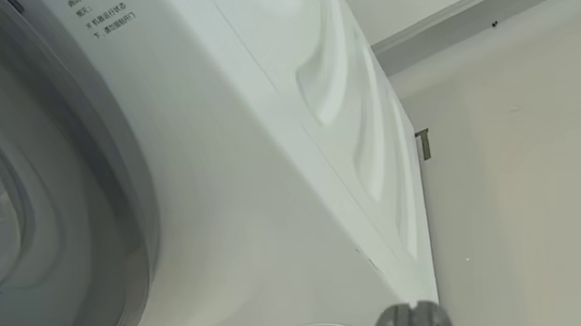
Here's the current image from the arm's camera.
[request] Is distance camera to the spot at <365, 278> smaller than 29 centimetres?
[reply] No
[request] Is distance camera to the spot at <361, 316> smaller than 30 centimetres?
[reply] No
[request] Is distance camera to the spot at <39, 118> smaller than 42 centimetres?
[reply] Yes
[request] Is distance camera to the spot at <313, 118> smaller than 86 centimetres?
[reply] Yes
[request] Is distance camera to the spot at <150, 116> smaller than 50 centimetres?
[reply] Yes
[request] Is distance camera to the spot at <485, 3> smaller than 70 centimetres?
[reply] No
